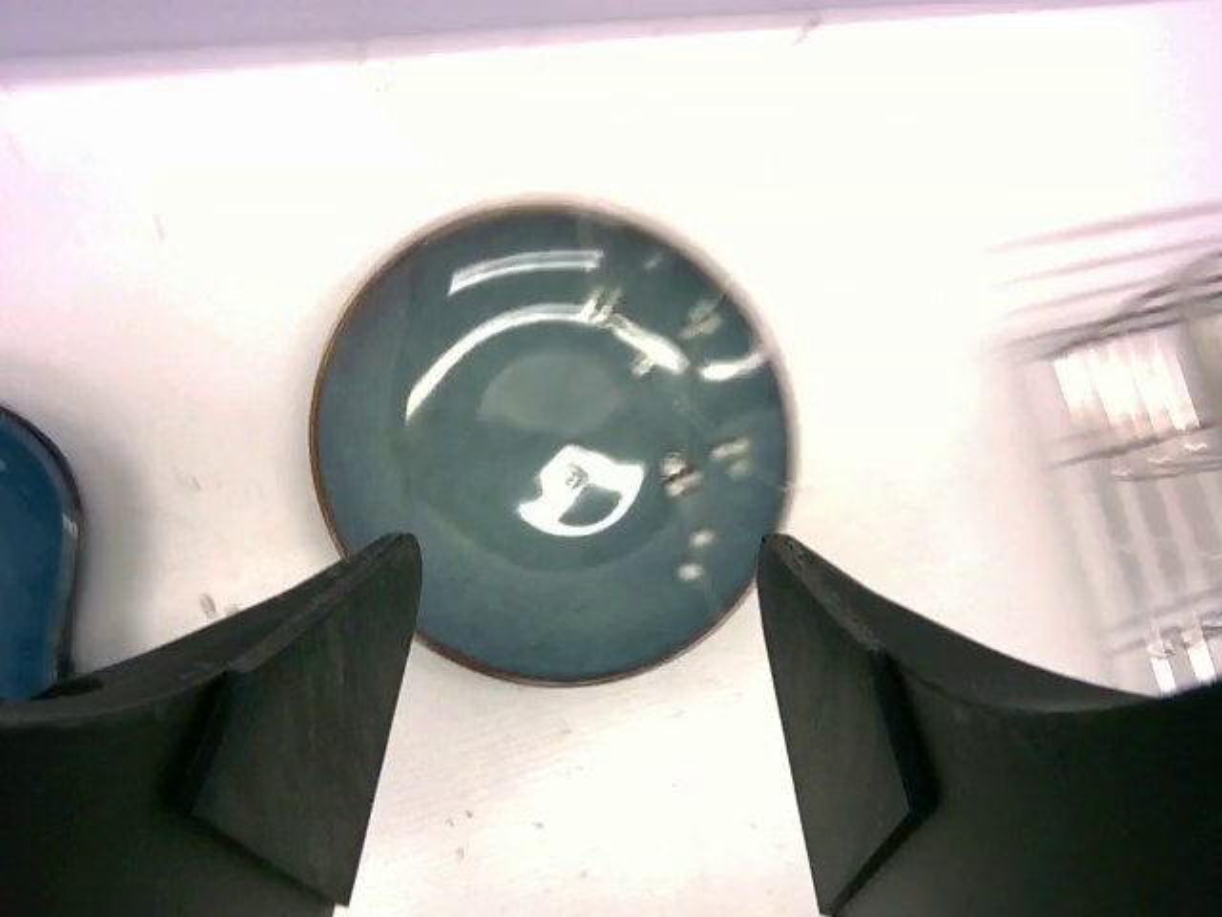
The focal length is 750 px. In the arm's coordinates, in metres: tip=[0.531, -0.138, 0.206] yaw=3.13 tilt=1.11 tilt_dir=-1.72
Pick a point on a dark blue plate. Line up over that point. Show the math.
Dark blue plate: pixel (548, 400)
Where the gripper would land: (495, 593)
Gap right in the picture: about 0.023 m
Gap up in the picture: about 0.090 m
Picture right, in the arm's axes = (cos(yaw), sin(yaw)) = (cos(3.13), sin(3.13)) = (-1.000, 0.012)
Picture up, in the arm's axes = (-sin(yaw), cos(yaw)) = (-0.012, -1.000)
Move = gap right * picture right + gap up * picture up = 0.023 * (-1.000, 0.012) + 0.090 * (-0.012, -1.000) = (-0.024, -0.090) m
Target = tip + move = (0.531, -0.138) + (-0.024, -0.090) = (0.507, -0.228) m
Length of the move = sqrt((-0.024)^2 + (-0.090)^2) = 0.093 m
Lined up already (within 0.02 m)? 0.093 >= 0.02, so no
